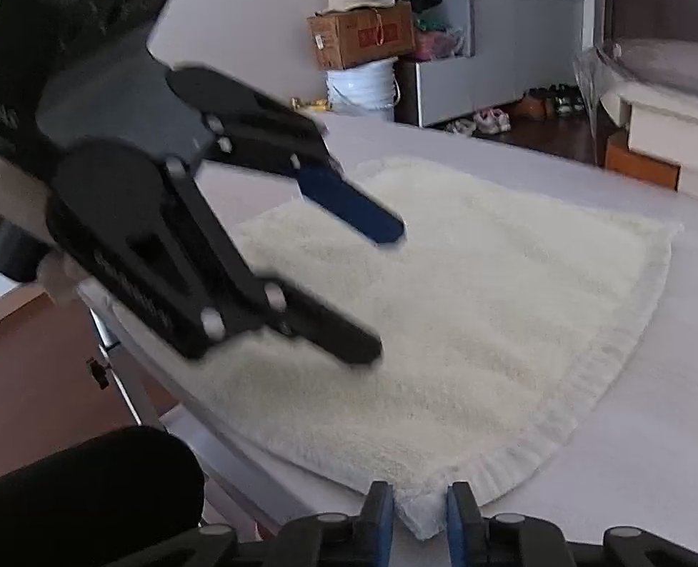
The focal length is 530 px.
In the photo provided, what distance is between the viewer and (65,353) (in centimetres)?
143.7

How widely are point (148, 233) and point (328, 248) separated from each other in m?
0.221

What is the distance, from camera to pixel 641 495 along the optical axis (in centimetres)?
17.4

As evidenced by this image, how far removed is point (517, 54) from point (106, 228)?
122.52 inches

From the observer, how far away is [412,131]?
24.07 inches

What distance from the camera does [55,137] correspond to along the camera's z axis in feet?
0.522

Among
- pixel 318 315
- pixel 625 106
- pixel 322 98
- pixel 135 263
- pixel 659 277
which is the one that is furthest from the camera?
pixel 322 98

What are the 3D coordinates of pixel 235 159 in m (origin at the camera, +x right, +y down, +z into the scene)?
(-0.051, -0.056, 0.231)

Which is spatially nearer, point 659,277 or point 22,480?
point 659,277

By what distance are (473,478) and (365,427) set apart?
0.179ft

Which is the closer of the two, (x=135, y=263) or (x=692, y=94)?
(x=135, y=263)

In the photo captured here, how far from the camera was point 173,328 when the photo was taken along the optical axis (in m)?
0.158

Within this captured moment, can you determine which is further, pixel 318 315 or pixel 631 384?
pixel 631 384

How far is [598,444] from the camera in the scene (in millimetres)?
200

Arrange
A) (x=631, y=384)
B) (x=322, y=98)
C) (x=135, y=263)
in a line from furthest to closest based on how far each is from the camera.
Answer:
(x=322, y=98)
(x=631, y=384)
(x=135, y=263)

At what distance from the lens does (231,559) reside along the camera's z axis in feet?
0.262

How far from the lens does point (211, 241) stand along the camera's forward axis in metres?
0.176

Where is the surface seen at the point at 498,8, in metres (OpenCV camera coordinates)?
(0.741, -1.524, 2.524)

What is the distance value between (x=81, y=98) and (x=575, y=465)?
0.240 m

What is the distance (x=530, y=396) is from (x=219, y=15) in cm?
216.1

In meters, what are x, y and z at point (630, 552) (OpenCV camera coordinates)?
(0.046, 0.043, 0.070)

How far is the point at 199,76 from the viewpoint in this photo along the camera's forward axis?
0.228m

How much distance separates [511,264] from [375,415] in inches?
6.00
